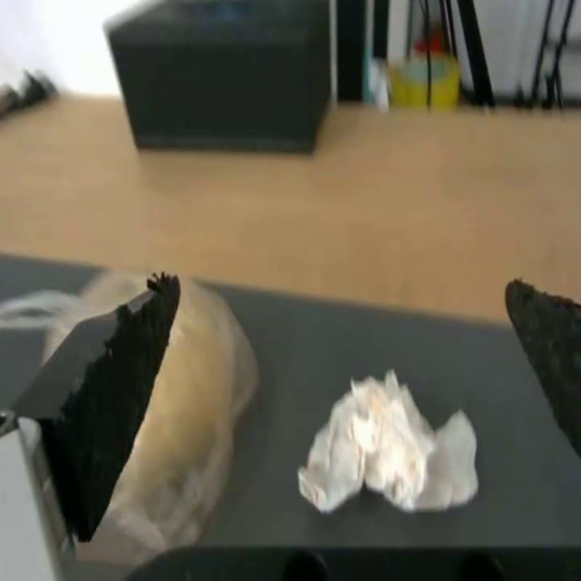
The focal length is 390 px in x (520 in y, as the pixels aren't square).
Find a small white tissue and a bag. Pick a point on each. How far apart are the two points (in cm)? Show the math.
Small white tissue: pixel (378, 442), depth ≈ 17.6 cm
Bag: pixel (170, 485), depth ≈ 16.1 cm
Offset in the image plane ≈ 8.8 cm
Depth offset = 17.6 - 16.1 = 1.5 cm
Total distance = sqrt(offset in the image plane^2 + depth offset^2) = sqrt(8.8^2 + 1.5^2) = 8.9 cm
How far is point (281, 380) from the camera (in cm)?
23.1
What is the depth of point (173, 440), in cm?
16.2
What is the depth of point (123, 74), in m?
0.387
